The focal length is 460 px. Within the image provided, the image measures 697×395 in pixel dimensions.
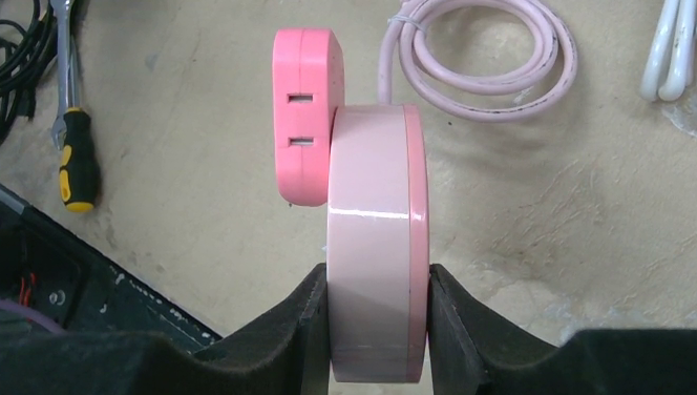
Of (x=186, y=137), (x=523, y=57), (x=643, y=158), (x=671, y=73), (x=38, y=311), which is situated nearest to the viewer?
(x=671, y=73)

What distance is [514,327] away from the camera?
0.280 ft

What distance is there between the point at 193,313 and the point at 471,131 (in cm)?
25.6

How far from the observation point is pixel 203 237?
374 millimetres

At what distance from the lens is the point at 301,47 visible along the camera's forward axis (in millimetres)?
122

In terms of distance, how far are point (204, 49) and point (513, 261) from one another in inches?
11.94

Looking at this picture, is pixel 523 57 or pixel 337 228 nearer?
pixel 337 228

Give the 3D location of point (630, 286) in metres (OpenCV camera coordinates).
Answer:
(0.146, 0.046, 0.224)

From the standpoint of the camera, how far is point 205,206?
0.38 m

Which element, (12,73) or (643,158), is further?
(12,73)

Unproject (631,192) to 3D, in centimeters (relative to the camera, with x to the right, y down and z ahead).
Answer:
(14.9, -0.2, 22.7)

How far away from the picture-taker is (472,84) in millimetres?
235

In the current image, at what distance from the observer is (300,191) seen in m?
0.14

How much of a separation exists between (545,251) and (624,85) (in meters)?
0.10

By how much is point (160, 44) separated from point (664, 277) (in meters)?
0.43

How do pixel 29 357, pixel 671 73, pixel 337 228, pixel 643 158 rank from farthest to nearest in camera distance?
1. pixel 643 158
2. pixel 671 73
3. pixel 337 228
4. pixel 29 357

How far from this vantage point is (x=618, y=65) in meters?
0.23

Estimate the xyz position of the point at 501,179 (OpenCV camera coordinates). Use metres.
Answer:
(0.090, -0.011, 0.261)

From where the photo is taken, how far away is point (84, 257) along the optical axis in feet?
1.45

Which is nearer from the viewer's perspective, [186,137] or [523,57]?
[523,57]

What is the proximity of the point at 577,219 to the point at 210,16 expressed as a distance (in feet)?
1.09

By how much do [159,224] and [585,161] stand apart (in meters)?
0.33

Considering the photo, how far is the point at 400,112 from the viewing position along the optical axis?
13.9 centimetres
